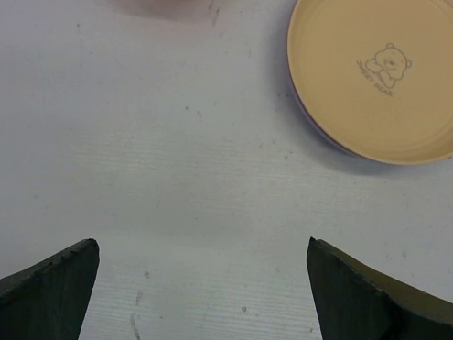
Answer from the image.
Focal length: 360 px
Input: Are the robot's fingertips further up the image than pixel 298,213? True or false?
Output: False
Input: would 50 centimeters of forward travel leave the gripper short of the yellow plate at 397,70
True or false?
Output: False
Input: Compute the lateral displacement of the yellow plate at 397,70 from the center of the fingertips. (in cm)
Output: right 17.7
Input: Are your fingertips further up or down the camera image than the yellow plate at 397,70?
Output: Down
